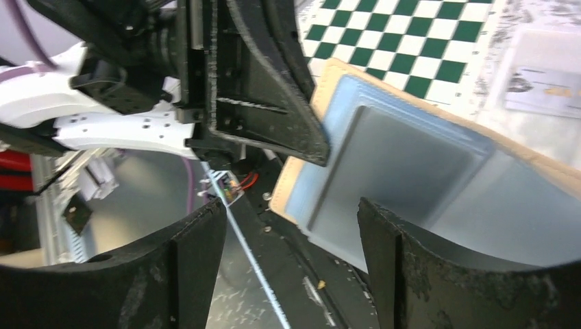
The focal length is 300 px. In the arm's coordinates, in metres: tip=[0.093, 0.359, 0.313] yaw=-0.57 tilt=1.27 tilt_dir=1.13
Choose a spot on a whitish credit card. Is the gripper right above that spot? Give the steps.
Whitish credit card: pixel (543, 90)
Where the gripper would land: (304, 211)
Gap right in the picture ≈ 0.236 m
Gap up in the picture ≈ 0.197 m
Picture right, in the arm's axes = (cos(yaw), sin(yaw)) = (cos(-0.57), sin(-0.57)) = (0.842, -0.540)
Picture up, in the arm's axes = (-sin(yaw), cos(yaw)) = (0.540, 0.842)
Move = gap right × picture right + gap up × picture up = 0.236 × (0.842, -0.540) + 0.197 × (0.540, 0.842) = (0.305, 0.038) m
Target = tip + move = (0.093, 0.359) + (0.305, 0.038) = (0.398, 0.397) m
Length of the move = √(0.305² + 0.038²) = 0.307 m
Lined up (within 0.02 m)? 0.307 ≥ 0.02, so no
